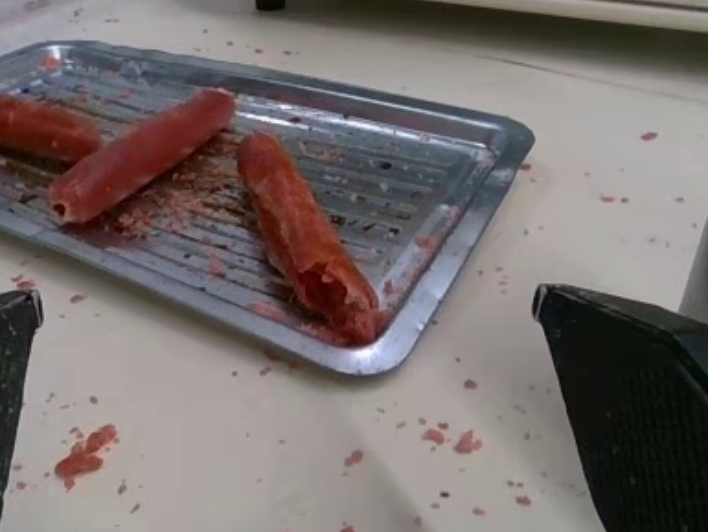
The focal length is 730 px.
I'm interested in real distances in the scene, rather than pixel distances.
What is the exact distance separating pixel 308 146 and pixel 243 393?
0.132 m

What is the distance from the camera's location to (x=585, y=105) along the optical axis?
0.334m

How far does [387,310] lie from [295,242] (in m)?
0.030

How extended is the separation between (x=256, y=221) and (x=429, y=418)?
9.1 cm

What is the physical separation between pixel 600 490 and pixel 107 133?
0.788ft

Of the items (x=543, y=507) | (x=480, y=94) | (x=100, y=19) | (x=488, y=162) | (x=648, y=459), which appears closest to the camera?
(x=648, y=459)

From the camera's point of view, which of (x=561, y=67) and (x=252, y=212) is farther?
(x=561, y=67)

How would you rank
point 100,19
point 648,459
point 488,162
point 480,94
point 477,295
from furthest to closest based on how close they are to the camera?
point 100,19, point 480,94, point 488,162, point 477,295, point 648,459

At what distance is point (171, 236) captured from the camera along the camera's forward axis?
217 mm

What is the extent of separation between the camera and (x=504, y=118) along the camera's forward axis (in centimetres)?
27.5

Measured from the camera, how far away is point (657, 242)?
0.234m

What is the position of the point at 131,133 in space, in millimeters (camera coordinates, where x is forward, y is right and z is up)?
(239, -75, 45)

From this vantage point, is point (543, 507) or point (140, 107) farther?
point (140, 107)

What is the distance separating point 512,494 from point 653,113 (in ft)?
0.761

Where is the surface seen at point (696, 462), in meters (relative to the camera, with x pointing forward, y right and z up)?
(0.072, 0.032, -0.019)

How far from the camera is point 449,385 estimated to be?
17.3cm

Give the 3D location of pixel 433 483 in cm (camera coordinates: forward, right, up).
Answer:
(14.8, 1.6, -4.4)

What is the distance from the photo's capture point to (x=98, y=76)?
1.095 feet

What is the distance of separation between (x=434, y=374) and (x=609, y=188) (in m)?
0.124

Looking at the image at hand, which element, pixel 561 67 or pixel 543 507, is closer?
pixel 543 507

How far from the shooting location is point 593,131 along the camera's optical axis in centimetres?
30.9

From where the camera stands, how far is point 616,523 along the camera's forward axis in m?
0.086

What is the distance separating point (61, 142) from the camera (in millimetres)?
242
